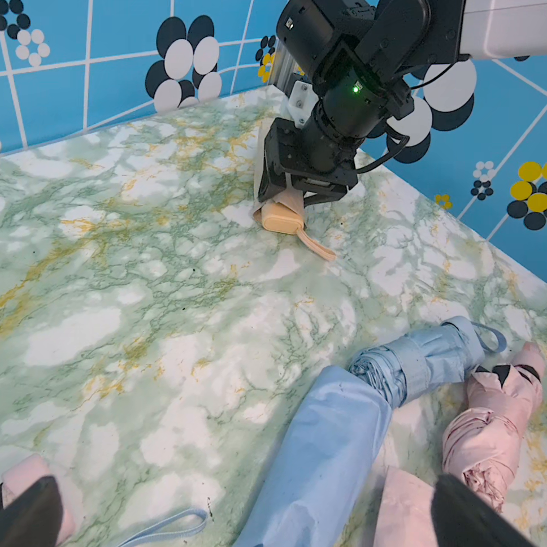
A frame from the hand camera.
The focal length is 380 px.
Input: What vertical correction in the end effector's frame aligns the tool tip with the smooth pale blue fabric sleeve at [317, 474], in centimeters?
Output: 15 cm down.
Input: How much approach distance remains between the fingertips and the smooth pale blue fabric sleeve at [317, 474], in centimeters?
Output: 12 cm.
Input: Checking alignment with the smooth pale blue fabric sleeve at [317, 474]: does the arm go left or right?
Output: Right.
